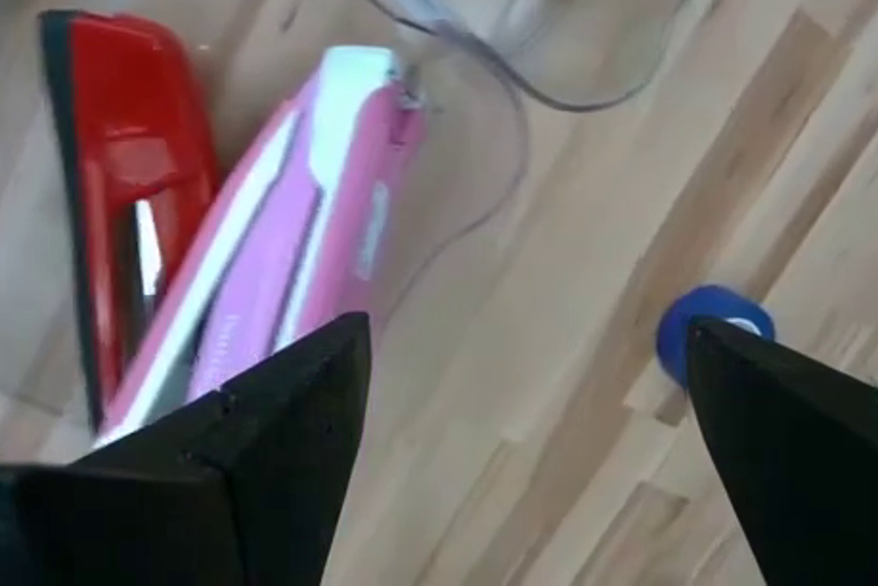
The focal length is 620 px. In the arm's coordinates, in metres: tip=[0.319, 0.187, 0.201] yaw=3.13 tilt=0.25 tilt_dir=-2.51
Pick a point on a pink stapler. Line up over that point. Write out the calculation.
Pink stapler: pixel (278, 263)
Going straight down, the gripper lands at: (416, 207)
Offset right in the picture ~ -0.056 m
Offset up in the picture ~ -0.007 m
Picture right, in the arm's axes = (cos(yaw), sin(yaw)) = (cos(3.13), sin(3.13)) = (-1.000, 0.012)
Picture up, in the arm's axes = (-sin(yaw), cos(yaw)) = (-0.012, -1.000)
Move = offset right * picture right + offset up * picture up = -0.056 * (-1.000, 0.012) + (-0.007) * (-0.012, -1.000) = (0.056, 0.006) m
New position = tip + move = (0.319, 0.187) + (0.056, 0.006) = (0.375, 0.193) m
Length of the move = sqrt(0.056**2 + 0.006**2) = 0.056 m
Lined up before moving (within 0.02 m)? 0.056 >= 0.02, so no
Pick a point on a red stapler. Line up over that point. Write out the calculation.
Red stapler: pixel (138, 157)
Going straight down, the gripper lands at: (416, 207)
Offset right in the picture ~ -0.106 m
Offset up in the picture ~ 0.028 m
Picture right, in the arm's axes = (cos(yaw), sin(yaw)) = (cos(3.13), sin(3.13)) = (-1.000, 0.012)
Picture up, in the arm's axes = (-sin(yaw), cos(yaw)) = (-0.012, -1.000)
Move = offset right * picture right + offset up * picture up = -0.106 * (-1.000, 0.012) + 0.028 * (-0.012, -1.000) = (0.106, -0.029) m
New position = tip + move = (0.319, 0.187) + (0.106, -0.029) = (0.425, 0.158) m
Length of the move = sqrt(0.106**2 + (-0.029)**2) = 0.110 m
Lined up before moving (within 0.02 m)? 0.110 >= 0.02, so no
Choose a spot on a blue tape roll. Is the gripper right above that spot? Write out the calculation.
Blue tape roll: pixel (712, 301)
Going straight down, the gripper lands at: (416, 207)
Offset right in the picture ~ 0.159 m
Offset up in the picture ~ -0.055 m
Picture right, in the arm's axes = (cos(yaw), sin(yaw)) = (cos(3.13), sin(3.13)) = (-1.000, 0.012)
Picture up, in the arm's axes = (-sin(yaw), cos(yaw)) = (-0.012, -1.000)
Move = offset right * picture right + offset up * picture up = 0.159 * (-1.000, 0.012) + (-0.055) * (-0.012, -1.000) = (-0.158, 0.057) m
New position = tip + move = (0.319, 0.187) + (-0.158, 0.057) = (0.161, 0.244) m
Length of the move = sqrt((-0.158)**2 + 0.057**2) = 0.168 m
Lined up (within 0.02 m)? 0.168 >= 0.02, so no
